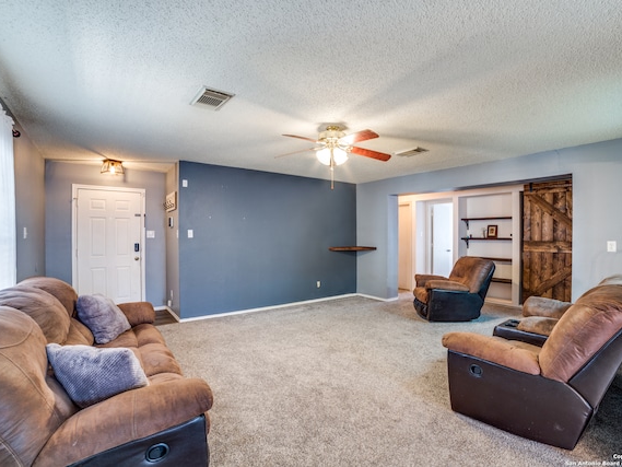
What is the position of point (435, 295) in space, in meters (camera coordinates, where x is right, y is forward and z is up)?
(1.73, 4.55, -0.87)

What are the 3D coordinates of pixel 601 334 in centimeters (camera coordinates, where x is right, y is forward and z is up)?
(149, 168, -52)

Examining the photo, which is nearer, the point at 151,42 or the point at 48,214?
the point at 151,42

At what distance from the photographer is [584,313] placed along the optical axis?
1759 mm

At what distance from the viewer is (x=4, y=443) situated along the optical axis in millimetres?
1038

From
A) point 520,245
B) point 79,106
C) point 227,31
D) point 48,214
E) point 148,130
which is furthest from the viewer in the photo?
point 520,245

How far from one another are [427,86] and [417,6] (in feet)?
2.94

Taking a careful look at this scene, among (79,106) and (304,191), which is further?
(304,191)

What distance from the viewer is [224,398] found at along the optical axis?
2495mm

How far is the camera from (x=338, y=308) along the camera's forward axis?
549 centimetres

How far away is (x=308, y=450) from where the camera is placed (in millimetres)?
1906

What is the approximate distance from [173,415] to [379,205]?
18.2ft

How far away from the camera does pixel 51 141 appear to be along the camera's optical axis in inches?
147

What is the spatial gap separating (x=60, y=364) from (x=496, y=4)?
2.56 meters

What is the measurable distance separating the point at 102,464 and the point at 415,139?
3.66m

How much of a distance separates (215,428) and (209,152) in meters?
3.25

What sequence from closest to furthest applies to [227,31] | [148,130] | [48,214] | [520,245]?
[227,31]
[148,130]
[48,214]
[520,245]

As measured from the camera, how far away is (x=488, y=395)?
208 centimetres

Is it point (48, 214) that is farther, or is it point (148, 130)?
point (48, 214)

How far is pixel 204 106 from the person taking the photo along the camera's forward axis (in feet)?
8.91

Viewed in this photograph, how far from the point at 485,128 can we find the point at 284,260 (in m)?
3.66

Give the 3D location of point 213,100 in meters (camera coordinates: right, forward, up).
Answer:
(-0.77, 2.58, 1.05)

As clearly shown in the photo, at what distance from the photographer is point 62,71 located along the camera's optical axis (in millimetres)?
2126
